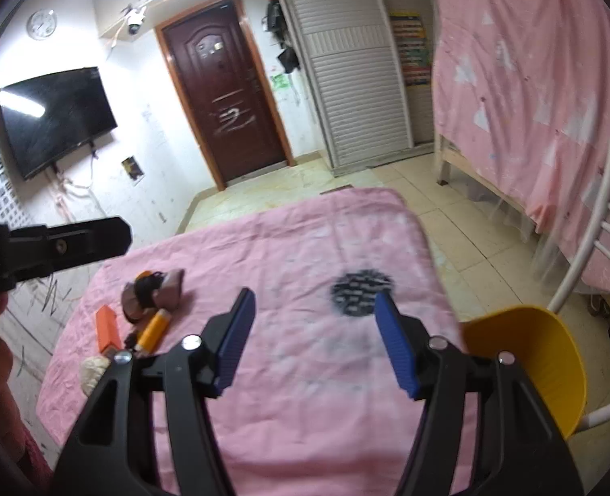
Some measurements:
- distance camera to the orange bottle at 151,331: 22 cm
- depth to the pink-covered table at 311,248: 26 cm
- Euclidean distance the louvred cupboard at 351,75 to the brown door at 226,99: 130 cm
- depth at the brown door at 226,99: 210 cm
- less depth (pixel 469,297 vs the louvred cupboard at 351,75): pixel 469,297
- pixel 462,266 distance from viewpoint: 103 cm
